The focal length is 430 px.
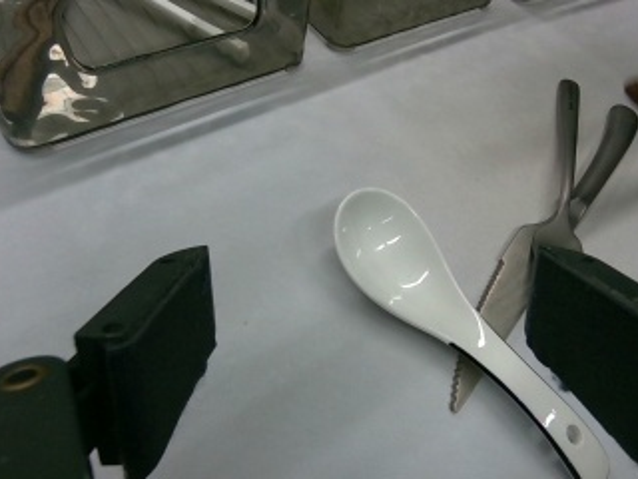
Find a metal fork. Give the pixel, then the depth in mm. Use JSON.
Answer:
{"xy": [603, 158], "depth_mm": 234}

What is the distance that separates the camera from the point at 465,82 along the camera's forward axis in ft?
0.856

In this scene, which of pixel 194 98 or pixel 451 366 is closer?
pixel 451 366

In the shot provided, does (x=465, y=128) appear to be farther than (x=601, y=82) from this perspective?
No

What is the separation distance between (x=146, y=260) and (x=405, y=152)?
0.133 meters

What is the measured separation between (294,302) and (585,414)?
11.9 centimetres

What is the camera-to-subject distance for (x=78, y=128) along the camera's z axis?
0.192m

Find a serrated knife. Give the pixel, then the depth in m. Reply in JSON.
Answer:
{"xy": [511, 292], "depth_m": 0.182}

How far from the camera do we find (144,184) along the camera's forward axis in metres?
0.188

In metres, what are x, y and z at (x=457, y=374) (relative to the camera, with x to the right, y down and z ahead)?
(0.052, 0.051, 0.160)

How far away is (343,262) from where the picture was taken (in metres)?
0.164

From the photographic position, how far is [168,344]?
0.243 feet

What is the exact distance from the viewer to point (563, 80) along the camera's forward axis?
27.3 cm

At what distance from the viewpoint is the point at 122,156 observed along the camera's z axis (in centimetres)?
19.5

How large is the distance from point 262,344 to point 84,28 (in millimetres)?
194

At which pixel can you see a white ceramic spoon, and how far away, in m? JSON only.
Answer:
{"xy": [401, 264], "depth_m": 0.177}

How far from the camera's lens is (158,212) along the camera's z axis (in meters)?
0.182

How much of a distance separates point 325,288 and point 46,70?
0.134 m

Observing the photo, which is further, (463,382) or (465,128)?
(465,128)

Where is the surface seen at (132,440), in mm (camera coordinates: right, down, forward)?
(-28, 30, 66)
